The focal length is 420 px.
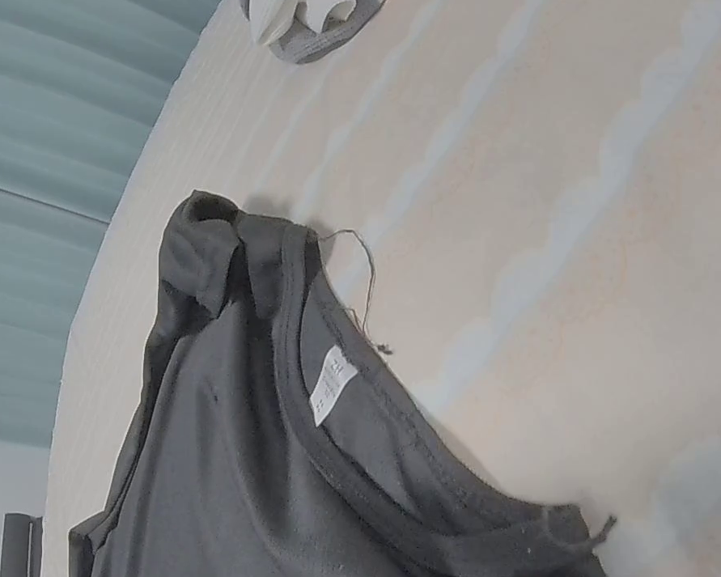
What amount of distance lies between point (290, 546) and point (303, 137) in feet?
0.820

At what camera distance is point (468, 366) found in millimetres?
137

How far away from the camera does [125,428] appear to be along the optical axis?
0.394 metres

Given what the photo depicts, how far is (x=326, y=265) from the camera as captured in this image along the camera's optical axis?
0.700 ft

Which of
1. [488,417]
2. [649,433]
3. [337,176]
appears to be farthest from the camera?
[337,176]

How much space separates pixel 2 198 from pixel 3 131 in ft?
0.869

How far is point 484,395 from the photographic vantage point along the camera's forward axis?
129 millimetres

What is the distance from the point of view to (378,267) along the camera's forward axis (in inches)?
7.32

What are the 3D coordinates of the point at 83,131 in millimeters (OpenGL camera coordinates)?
(-937, 601, -1277)

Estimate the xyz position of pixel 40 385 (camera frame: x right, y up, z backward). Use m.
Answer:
(-1.696, -0.447, -1.783)

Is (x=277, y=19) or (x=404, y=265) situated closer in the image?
(x=404, y=265)

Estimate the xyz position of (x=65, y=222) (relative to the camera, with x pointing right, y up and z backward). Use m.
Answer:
(-1.139, 0.310, -1.423)

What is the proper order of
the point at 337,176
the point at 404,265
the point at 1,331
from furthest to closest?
the point at 1,331 → the point at 337,176 → the point at 404,265

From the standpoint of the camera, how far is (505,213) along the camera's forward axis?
14.8cm

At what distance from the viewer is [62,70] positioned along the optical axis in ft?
3.719

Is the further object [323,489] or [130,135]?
[130,135]

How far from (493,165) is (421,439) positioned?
104 mm

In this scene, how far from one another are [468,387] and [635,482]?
0.193 ft

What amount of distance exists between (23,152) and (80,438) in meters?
1.200

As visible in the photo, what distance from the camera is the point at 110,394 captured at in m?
0.490

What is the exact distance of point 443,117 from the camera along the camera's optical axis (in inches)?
7.42

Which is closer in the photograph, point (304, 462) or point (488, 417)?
point (488, 417)

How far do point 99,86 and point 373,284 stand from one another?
152.0cm
